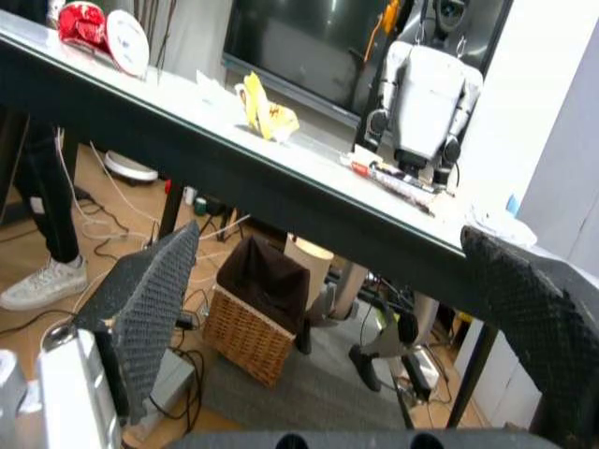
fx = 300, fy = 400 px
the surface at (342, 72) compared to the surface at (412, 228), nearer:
The surface at (412, 228).
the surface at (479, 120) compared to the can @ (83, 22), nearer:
The can @ (83, 22).
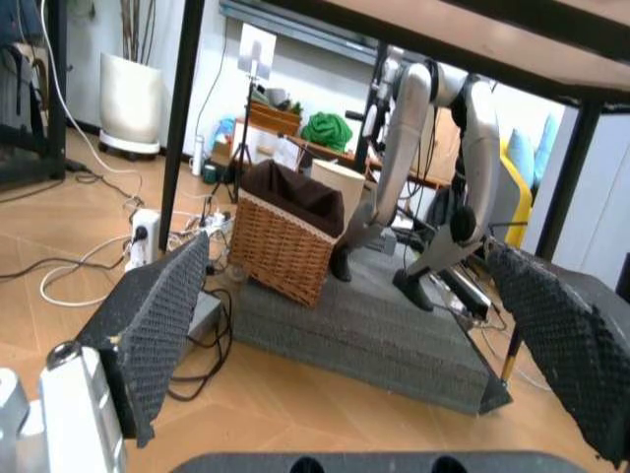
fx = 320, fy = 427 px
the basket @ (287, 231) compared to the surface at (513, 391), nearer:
The basket @ (287, 231).
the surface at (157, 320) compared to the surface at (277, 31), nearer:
The surface at (157, 320).
